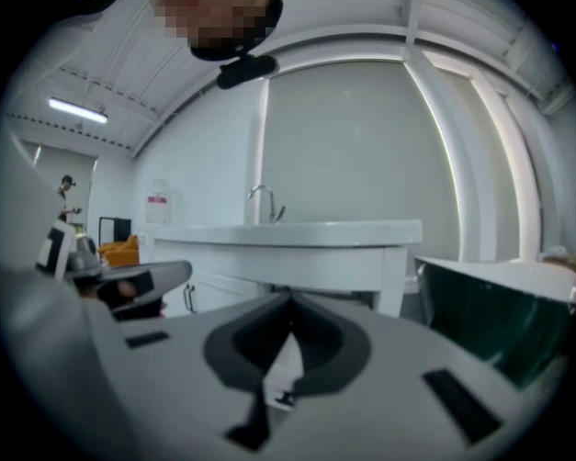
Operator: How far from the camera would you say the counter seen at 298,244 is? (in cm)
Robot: 28.8 centimeters
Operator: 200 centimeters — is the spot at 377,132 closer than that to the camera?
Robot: yes
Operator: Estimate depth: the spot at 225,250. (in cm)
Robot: 36.9 centimeters
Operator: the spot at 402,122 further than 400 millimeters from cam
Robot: yes
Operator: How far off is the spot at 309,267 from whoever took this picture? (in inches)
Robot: 11.5 inches
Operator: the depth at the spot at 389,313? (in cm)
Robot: 23.2 centimeters
